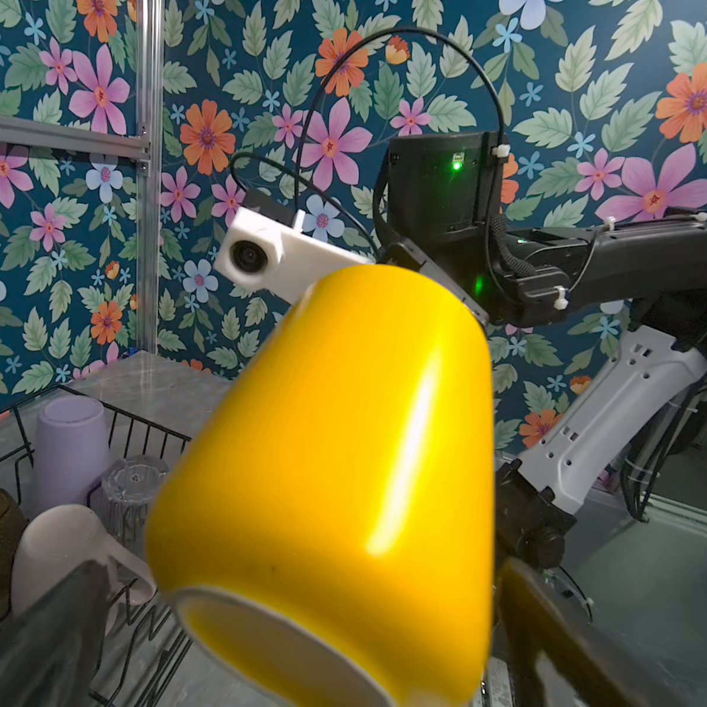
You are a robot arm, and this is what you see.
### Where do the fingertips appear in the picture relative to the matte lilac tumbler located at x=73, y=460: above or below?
below

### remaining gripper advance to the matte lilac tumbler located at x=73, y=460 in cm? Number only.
25.9

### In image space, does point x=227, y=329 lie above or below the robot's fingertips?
above

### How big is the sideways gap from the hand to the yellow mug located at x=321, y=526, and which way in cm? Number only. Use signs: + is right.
0.4

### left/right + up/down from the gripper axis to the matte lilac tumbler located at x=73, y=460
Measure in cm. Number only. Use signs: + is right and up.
[-23.2, -18.1]

